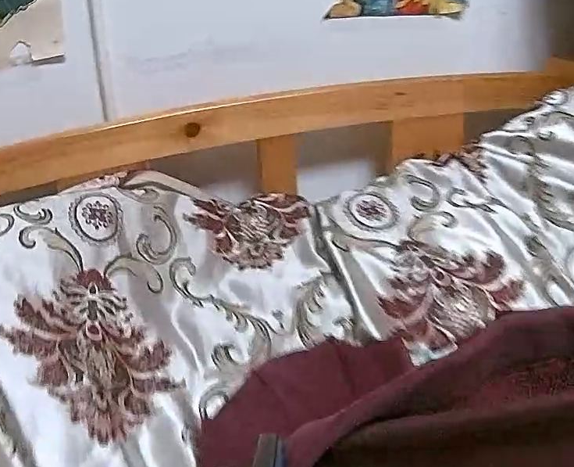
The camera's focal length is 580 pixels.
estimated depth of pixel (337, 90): 75 cm
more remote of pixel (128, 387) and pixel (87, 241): pixel (87, 241)
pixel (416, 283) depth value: 60 cm
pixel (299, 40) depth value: 78 cm
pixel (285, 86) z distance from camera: 80 cm
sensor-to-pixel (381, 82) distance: 77 cm
